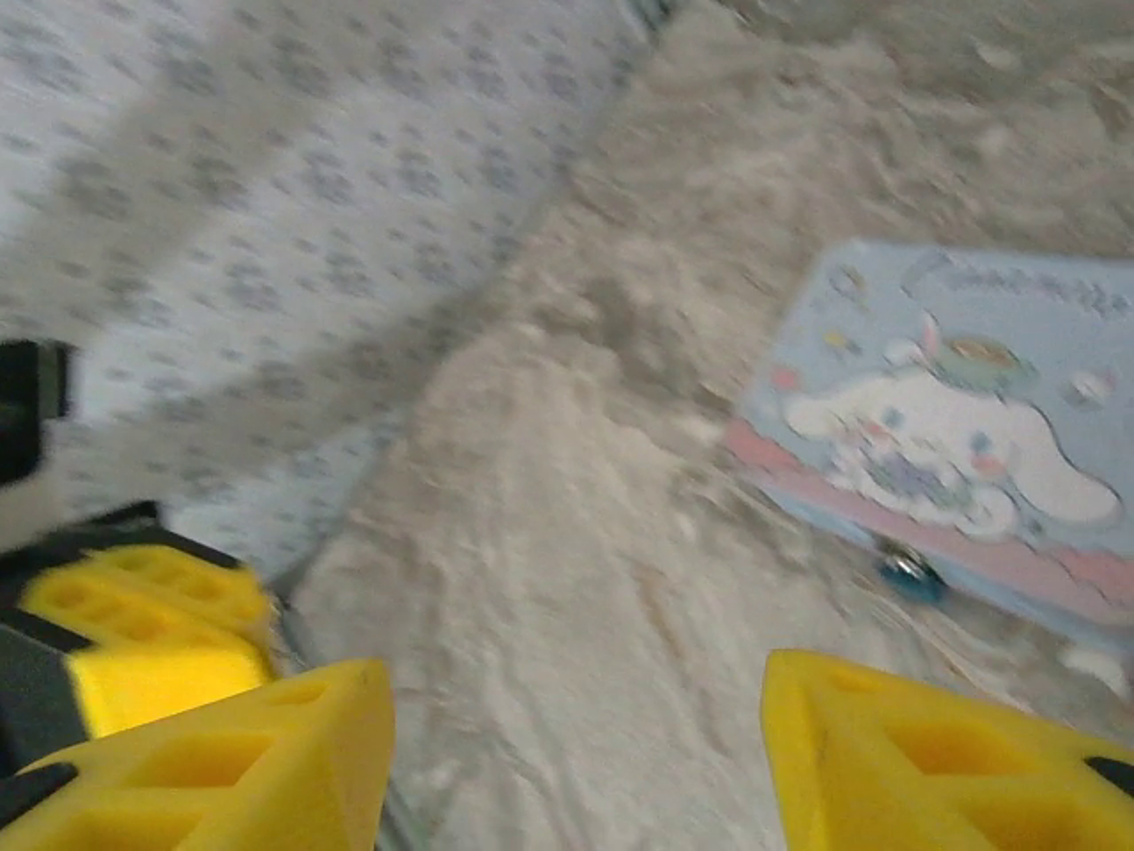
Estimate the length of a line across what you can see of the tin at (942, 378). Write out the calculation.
Real size ≈ 15.3 cm
Edge pixels: (925, 598), (953, 248)
Size in pixels = √((953 − 925)² + (598 − 248)²) = 351 px
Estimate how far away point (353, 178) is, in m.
0.617
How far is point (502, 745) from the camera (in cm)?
42.4
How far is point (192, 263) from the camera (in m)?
0.563
